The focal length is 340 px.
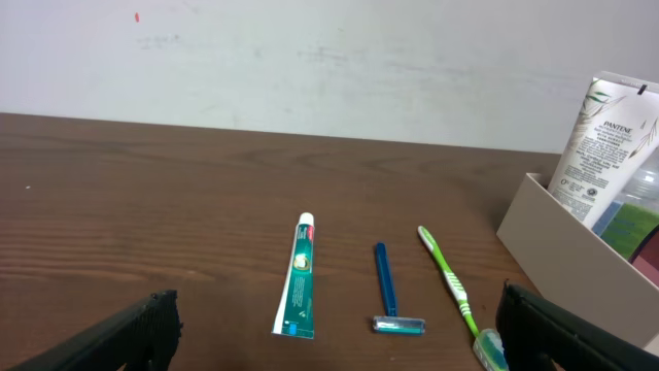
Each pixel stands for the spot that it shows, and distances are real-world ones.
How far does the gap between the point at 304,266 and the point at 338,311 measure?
51 mm

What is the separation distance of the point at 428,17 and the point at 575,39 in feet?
0.876

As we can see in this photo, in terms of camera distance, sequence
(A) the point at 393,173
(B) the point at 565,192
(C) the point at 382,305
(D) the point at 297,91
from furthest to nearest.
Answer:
1. (D) the point at 297,91
2. (A) the point at 393,173
3. (B) the point at 565,192
4. (C) the point at 382,305

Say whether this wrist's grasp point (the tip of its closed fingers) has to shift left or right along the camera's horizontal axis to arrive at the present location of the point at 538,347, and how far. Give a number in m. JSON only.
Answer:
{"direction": "right", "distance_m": 0.049}

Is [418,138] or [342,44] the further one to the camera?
[418,138]

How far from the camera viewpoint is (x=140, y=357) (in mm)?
79

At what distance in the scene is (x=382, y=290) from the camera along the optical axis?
0.319m

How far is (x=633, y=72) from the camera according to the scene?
60.9cm

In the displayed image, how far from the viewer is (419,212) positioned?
446 mm

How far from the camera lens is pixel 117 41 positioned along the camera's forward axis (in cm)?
50.1

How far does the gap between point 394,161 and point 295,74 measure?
0.725 feet

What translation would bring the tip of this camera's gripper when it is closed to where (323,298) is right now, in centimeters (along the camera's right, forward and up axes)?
(-0.7, 21.2, -6.9)

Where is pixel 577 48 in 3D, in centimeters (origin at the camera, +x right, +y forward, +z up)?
(42.7, 57.6, 23.9)

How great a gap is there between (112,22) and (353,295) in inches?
20.28

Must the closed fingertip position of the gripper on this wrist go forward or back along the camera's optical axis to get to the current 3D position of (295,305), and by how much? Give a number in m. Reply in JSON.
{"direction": "forward", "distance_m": 0.191}

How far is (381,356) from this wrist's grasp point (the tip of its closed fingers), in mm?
202

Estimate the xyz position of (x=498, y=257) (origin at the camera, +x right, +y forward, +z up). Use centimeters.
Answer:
(19.5, 38.8, -8.2)

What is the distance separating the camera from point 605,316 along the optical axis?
0.889ft

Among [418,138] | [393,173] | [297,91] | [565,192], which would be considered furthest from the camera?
[418,138]

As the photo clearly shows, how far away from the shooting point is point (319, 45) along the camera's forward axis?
532mm

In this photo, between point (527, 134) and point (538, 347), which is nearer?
point (538, 347)

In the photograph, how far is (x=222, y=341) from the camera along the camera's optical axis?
0.848 feet

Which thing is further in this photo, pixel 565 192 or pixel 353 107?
pixel 353 107

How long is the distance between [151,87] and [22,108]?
216mm

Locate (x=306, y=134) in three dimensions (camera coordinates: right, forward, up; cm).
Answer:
(-4.7, 61.4, 9.5)

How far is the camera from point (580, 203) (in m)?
0.324

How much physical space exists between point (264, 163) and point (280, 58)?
175mm
